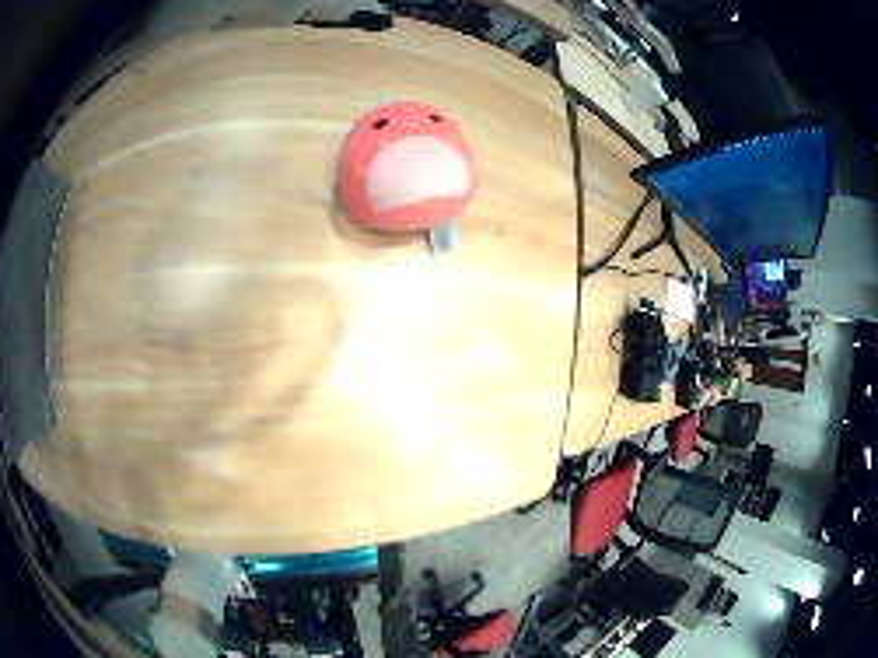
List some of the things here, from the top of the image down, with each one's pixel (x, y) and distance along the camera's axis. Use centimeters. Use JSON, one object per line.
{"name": "red plush toy", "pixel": [404, 166], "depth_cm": 16.9}
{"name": "red chair", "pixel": [683, 432], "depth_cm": 143.4}
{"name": "red chair", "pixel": [603, 505], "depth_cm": 98.1}

